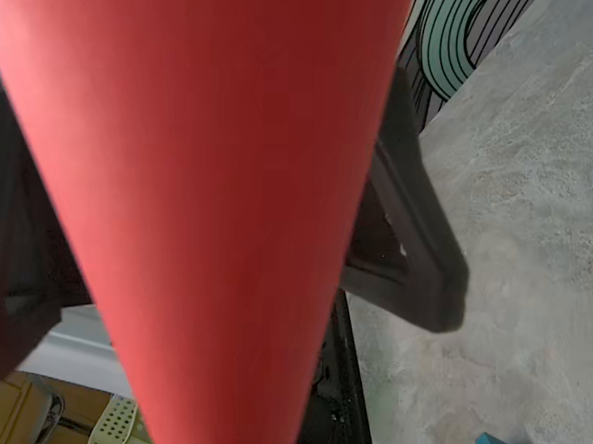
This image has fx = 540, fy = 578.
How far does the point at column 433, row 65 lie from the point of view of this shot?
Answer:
65.8 cm
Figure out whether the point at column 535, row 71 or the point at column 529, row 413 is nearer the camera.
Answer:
the point at column 529, row 413
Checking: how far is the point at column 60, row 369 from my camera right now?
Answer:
42.5 cm
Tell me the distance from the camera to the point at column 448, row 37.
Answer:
64.2 cm
